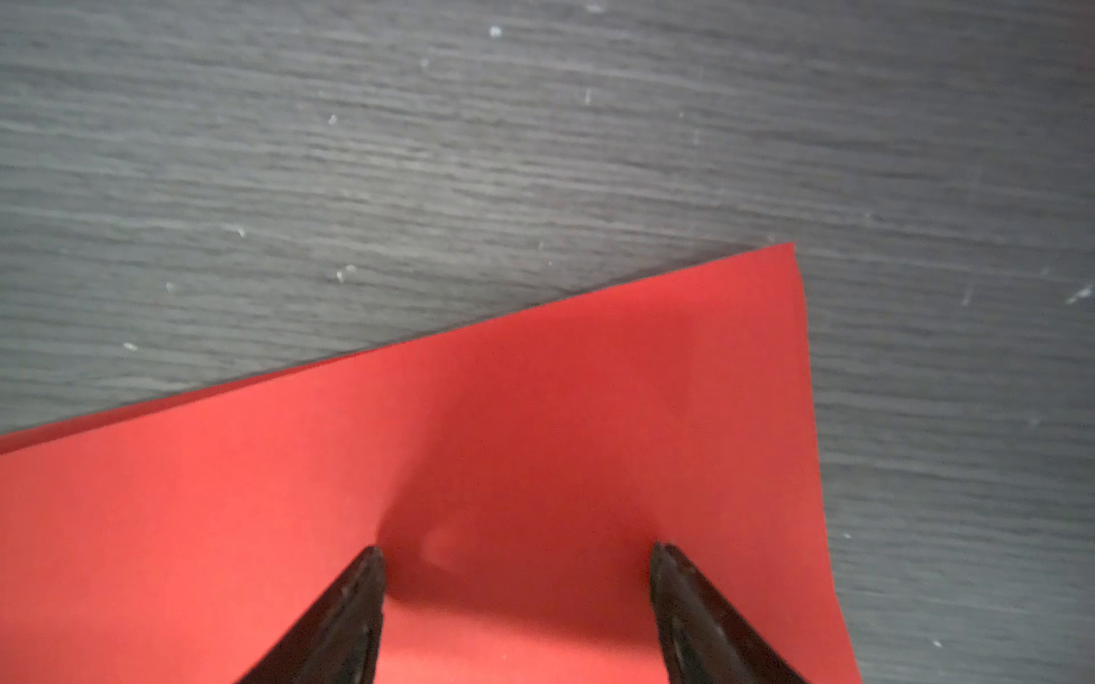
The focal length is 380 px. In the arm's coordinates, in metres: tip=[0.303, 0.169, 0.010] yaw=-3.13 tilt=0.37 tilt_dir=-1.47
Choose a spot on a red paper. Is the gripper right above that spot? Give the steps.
Red paper: at (572, 431)
Where the gripper would land: (530, 564)
Error right in the picture ≈ 0.009 m
Error up in the picture ≈ 0.033 m
Picture right, in the arm's axes = (cos(yaw), sin(yaw)) = (cos(-3.13), sin(-3.13)) = (-1.000, -0.012)
Picture up, in the arm's axes = (-sin(yaw), cos(yaw)) = (0.012, -1.000)
Move = error right * picture right + error up * picture up = 0.009 * (-1.000, -0.012) + 0.033 * (0.012, -1.000) = (-0.009, -0.033) m
Goal = tip + move = (0.303, 0.169) + (-0.009, -0.033) = (0.294, 0.136) m
Distance to move = sqrt((-0.009)^2 + (-0.033)^2) = 0.034 m
Lined up (within 0.02 m)? 0.034 >= 0.02, so no
